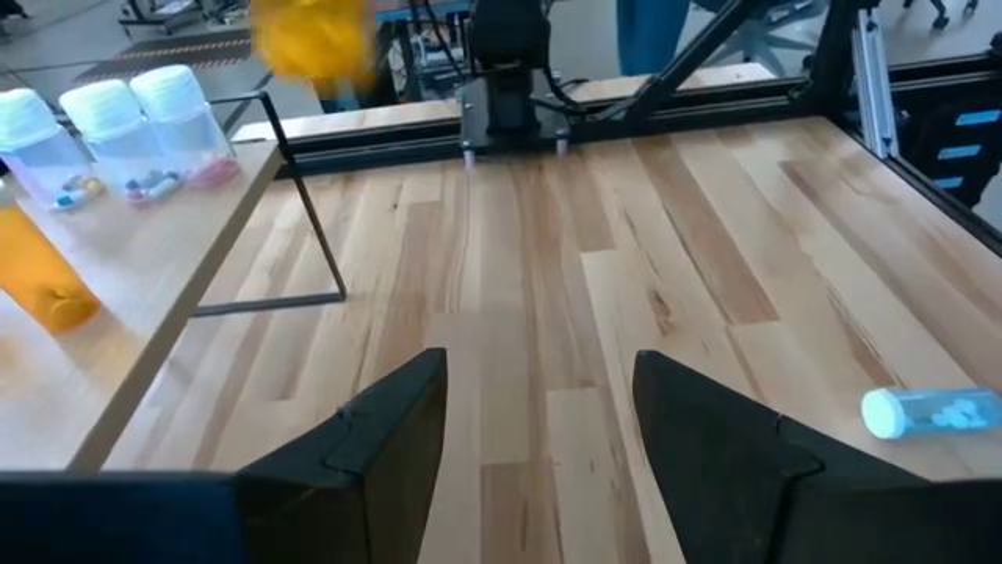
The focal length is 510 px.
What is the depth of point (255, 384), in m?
0.37
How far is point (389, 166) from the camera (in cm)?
60.0
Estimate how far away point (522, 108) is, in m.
0.57
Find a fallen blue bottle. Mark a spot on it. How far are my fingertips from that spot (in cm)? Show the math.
Where the fingertips would meet: pixel (551, 375), depth ~ 11.0 cm
Fallen blue bottle: pixel (938, 411), depth ~ 28.2 cm
Ahead = object depth - fingertip depth = 28.2 - 11.0 = 17.2 cm
Right of the fingertips ~ 23.4 cm
Down from the fingertips ~ 5.1 cm
Total distance = sqrt(ahead**2 + right**2 + down**2) = sqrt(17.2**2 + 23.4**2 + 5.1**2) = 29.5 cm
